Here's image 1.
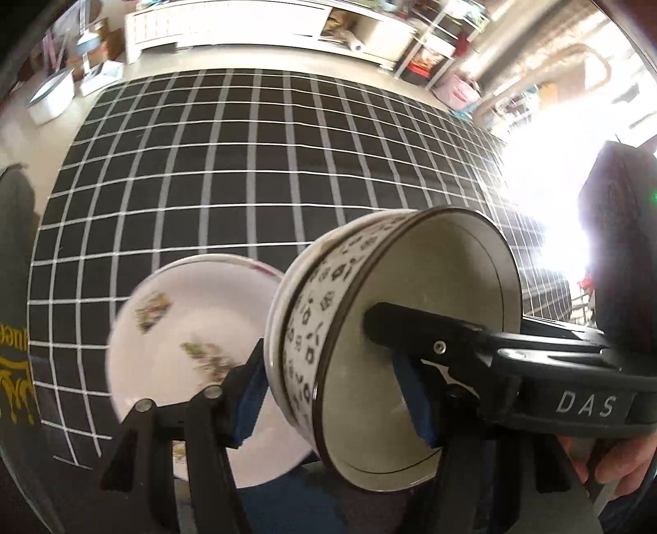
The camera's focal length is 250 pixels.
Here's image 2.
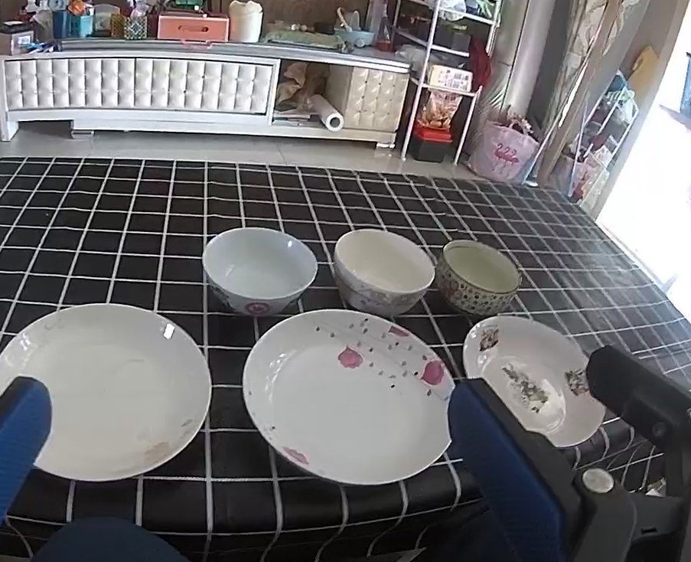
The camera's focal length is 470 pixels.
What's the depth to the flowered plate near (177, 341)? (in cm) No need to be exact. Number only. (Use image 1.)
15

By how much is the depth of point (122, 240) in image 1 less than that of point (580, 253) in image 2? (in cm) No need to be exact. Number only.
59

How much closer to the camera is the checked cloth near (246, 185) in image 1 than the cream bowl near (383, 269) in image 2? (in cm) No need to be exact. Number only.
31

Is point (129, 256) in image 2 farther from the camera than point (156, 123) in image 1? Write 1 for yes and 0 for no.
1

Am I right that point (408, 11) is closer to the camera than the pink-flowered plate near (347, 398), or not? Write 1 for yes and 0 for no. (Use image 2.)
0

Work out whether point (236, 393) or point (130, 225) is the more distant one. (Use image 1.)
point (130, 225)

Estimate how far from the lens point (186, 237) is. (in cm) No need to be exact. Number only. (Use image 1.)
20

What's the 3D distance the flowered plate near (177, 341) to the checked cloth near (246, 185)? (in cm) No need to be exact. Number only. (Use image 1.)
16

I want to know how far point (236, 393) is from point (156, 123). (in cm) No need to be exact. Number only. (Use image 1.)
32

